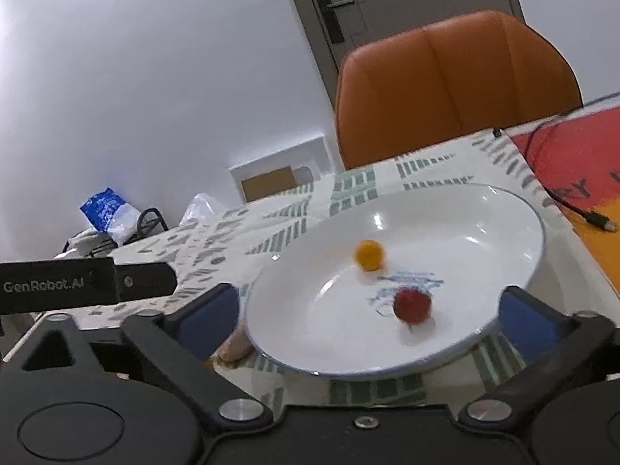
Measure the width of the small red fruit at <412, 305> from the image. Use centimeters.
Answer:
2.4 centimeters
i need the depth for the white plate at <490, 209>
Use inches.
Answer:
12.1 inches
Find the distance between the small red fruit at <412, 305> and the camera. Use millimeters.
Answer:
249 millimeters
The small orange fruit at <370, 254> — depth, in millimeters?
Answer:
319 millimeters
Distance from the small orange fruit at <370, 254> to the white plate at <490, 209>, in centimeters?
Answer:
9.7 centimeters
